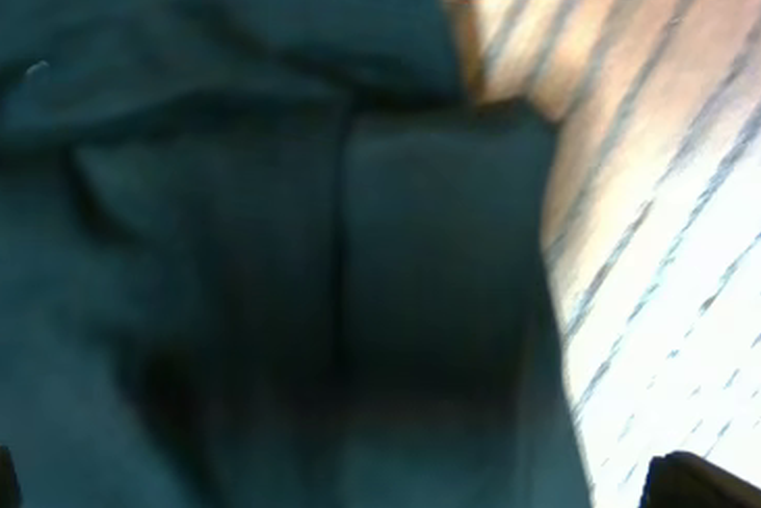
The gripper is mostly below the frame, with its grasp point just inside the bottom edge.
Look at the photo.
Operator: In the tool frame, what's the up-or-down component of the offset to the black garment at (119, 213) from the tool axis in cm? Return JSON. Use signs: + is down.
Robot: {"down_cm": -1.7}
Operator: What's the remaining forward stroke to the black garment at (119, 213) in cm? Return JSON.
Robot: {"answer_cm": 6.0}
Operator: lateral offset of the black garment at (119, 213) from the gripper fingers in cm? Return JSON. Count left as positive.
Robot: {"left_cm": 4.5}
